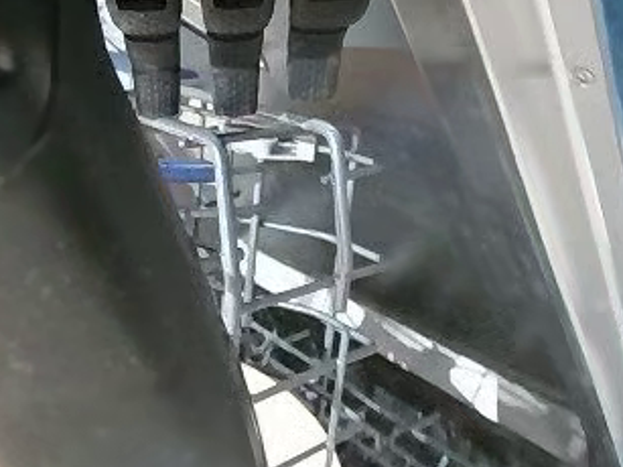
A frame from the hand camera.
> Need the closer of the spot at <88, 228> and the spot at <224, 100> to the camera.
The spot at <88, 228>
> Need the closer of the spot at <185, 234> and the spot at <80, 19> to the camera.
The spot at <80, 19>
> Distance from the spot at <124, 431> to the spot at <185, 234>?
Approx. 27mm
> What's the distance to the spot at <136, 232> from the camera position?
Approx. 64mm
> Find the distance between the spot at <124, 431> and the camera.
Approx. 76mm
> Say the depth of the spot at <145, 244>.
Approx. 66mm
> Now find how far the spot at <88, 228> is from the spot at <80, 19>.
Approx. 20mm
